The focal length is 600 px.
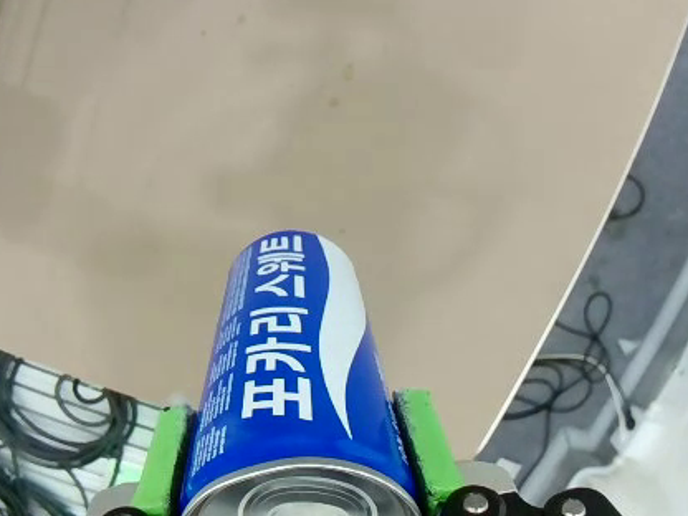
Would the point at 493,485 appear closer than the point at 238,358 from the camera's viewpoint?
Yes

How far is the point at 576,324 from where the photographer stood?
1.582 meters

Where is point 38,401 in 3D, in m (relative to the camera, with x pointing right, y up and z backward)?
(-0.341, -0.158, -0.596)

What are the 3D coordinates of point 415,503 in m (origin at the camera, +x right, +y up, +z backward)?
(0.013, -0.045, -0.104)

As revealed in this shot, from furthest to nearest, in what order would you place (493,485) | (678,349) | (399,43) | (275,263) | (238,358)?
(678,349) → (399,43) → (275,263) → (238,358) → (493,485)

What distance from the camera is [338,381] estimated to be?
12.7 centimetres

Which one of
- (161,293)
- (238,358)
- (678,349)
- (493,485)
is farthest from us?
(678,349)

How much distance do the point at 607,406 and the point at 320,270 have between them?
1.781m

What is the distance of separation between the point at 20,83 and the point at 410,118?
0.275 m

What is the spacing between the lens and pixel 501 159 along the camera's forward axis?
42.3cm

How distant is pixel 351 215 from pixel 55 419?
0.432 metres

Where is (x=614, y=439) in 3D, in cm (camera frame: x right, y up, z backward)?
(86.6, -57.7, -172.5)

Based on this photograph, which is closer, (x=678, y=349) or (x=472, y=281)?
(x=472, y=281)

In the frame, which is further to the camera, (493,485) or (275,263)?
(275,263)

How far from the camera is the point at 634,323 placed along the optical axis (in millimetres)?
1609

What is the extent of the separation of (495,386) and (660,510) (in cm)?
139.6

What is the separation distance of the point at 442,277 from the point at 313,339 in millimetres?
322

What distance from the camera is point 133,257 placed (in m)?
0.415

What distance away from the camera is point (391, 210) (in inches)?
16.83

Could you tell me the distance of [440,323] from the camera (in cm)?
46.3

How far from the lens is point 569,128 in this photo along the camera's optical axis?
42.1 centimetres

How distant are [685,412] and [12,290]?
172.2 centimetres

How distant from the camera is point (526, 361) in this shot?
48.6 centimetres
